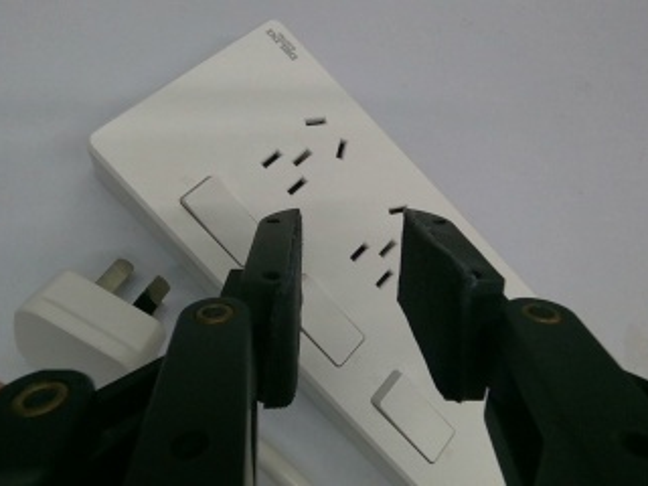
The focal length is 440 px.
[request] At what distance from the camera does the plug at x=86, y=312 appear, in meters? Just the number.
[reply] 0.113
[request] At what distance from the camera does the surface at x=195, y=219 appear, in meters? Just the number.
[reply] 0.138
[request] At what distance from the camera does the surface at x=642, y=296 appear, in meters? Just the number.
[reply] 0.222
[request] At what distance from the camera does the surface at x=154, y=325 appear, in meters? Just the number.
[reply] 0.121
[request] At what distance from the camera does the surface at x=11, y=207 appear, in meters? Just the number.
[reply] 0.144
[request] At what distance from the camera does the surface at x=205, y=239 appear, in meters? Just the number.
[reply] 0.137
